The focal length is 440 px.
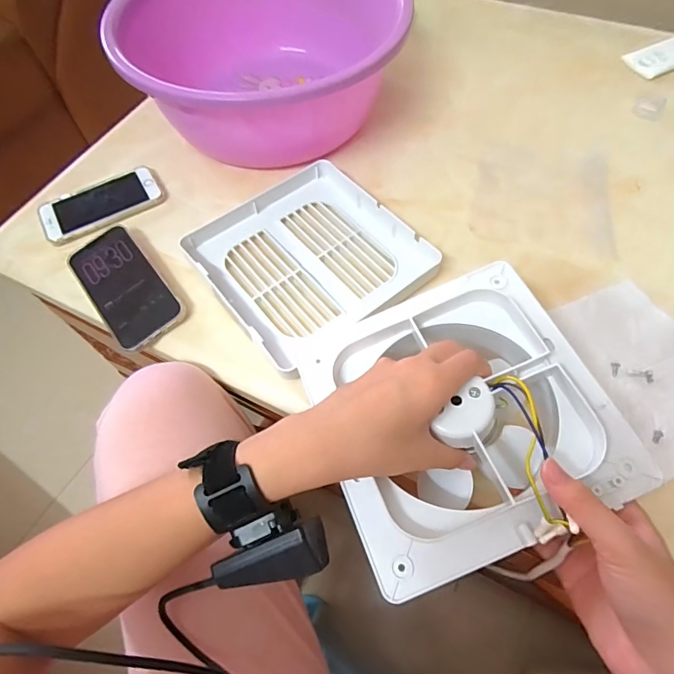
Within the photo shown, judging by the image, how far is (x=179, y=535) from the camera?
9.91 inches

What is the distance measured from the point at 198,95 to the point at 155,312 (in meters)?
0.239

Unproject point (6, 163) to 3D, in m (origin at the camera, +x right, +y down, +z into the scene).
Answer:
(-0.791, -0.416, 1.057)

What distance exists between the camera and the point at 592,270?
462mm

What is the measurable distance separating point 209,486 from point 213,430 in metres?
0.163

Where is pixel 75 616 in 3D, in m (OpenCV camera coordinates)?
(-0.148, 0.158, 0.250)

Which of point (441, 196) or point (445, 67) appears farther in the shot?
point (445, 67)

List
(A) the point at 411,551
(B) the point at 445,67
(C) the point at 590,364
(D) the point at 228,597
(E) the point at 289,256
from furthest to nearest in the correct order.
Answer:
(B) the point at 445,67, (E) the point at 289,256, (C) the point at 590,364, (D) the point at 228,597, (A) the point at 411,551

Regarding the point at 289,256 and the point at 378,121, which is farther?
the point at 378,121

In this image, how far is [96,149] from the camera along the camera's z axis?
0.581 m

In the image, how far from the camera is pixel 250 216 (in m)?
0.497

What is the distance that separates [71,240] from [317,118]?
0.312 metres

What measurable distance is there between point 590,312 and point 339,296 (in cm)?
24.9

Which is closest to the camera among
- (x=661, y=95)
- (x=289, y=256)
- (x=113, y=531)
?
(x=113, y=531)

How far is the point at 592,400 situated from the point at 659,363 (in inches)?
6.10

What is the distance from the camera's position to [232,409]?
0.426 meters

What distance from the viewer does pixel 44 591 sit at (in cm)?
24.0

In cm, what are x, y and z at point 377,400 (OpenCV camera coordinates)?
(2.5, 4.0, 27.5)

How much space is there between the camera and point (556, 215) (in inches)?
19.55

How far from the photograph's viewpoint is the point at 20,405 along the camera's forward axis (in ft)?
3.670

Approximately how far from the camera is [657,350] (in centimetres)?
40.9

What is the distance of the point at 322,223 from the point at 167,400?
25.1 cm

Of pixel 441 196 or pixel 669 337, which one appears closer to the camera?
pixel 669 337
